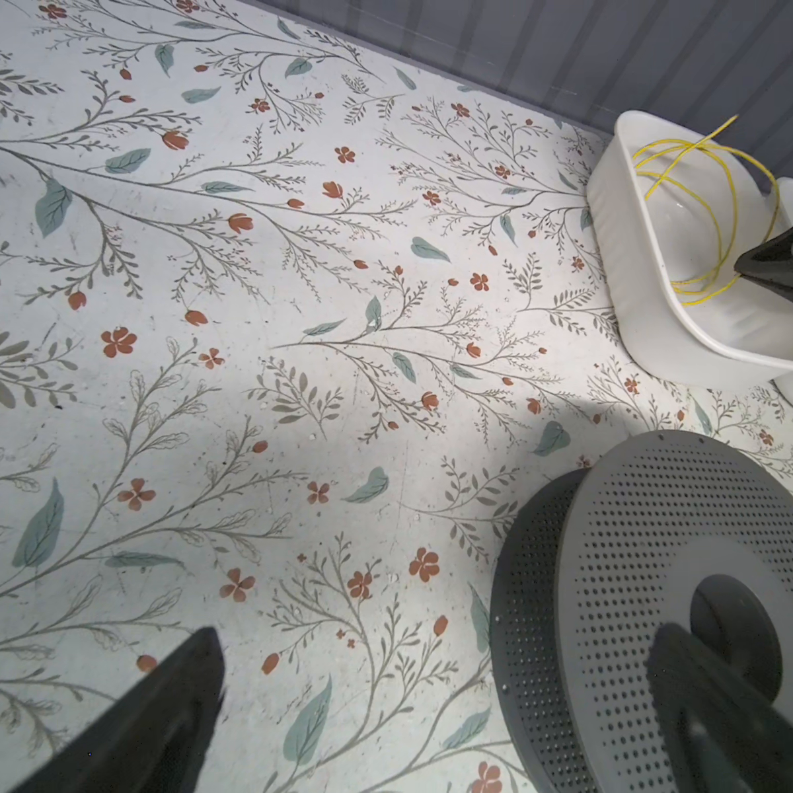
which way should the gripper go, right or left, to give the tray located at [646, 302] more room? left
Toward which side of the picture must the spool located at [659, 523] be pushed to come into line with the gripper? left
Depth relative to the camera, the spool located at [659, 523] vs the tray located at [646, 302]: closer or farther? closer
